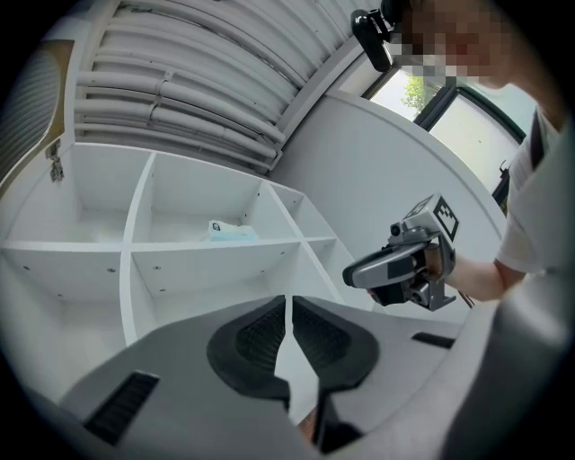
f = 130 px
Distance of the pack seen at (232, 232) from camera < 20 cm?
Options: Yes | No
No
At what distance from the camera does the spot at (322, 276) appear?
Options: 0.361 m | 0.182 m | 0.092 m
0.361 m
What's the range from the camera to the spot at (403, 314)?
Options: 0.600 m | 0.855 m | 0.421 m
0.600 m
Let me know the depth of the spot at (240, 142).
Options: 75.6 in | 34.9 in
34.9 in
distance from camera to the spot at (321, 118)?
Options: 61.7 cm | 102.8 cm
102.8 cm
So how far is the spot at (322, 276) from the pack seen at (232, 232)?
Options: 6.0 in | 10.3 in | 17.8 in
10.3 in
